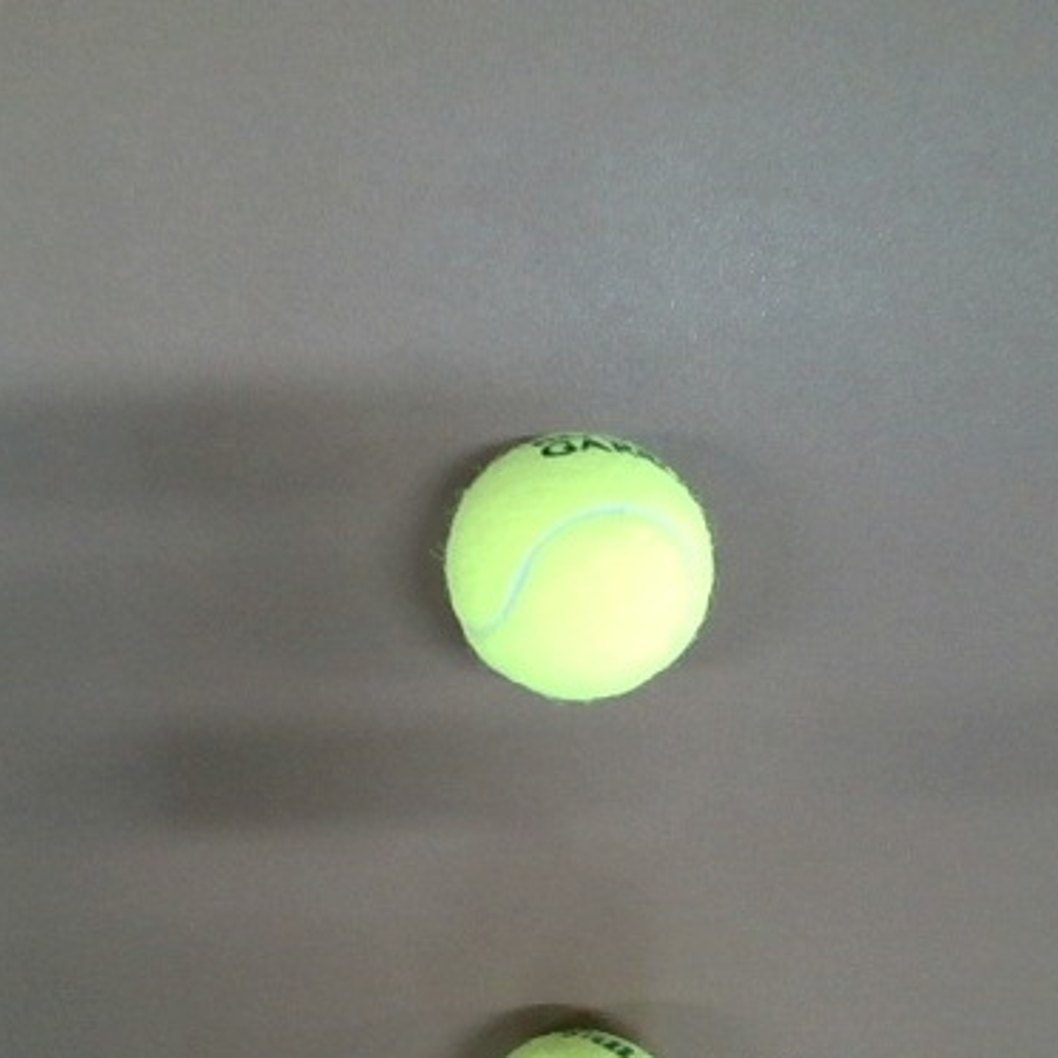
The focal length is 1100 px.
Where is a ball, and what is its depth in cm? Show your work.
Position in the image: (578, 567)
Edge pixels: (483, 472), (672, 661)
Size in the image = sqrt((672 - 483)^2 + (661 - 472)^2) = 267 px
Actual size: about 6.5 cm
Distance = focal length * actual size / size in the image = 1100 * 6.5 / 267 = 26.8 cm
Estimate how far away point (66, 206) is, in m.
0.28
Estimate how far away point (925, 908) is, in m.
0.34
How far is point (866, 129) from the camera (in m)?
0.28
